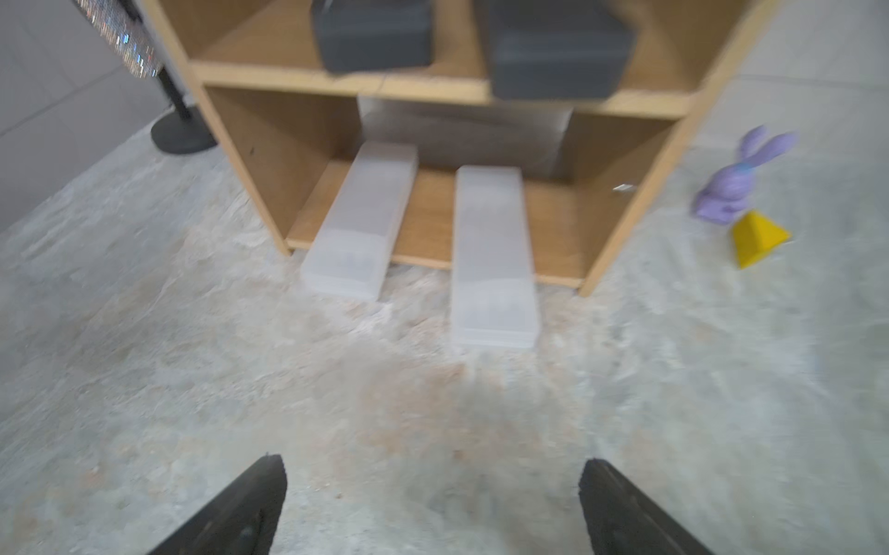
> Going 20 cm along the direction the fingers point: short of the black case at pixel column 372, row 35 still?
nope
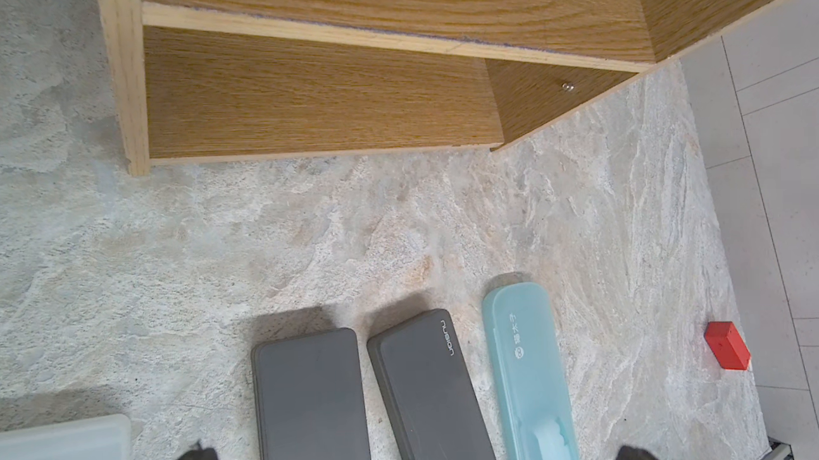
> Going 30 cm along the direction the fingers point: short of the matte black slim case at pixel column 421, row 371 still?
nope
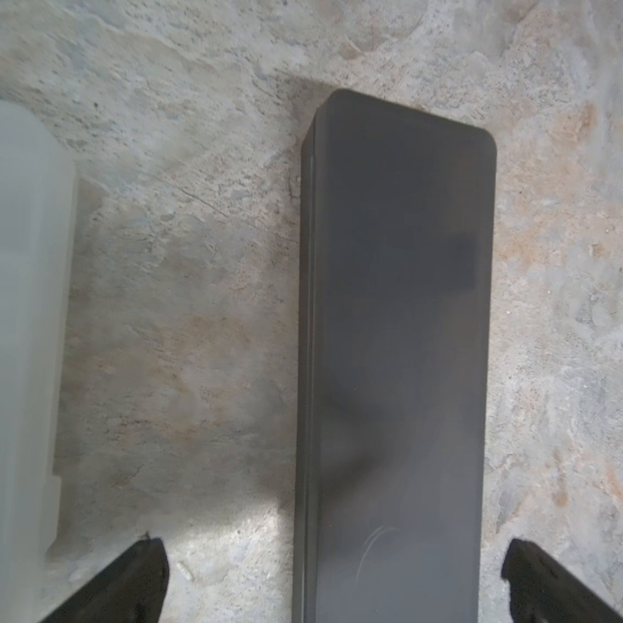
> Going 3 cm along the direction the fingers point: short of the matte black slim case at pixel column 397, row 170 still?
yep
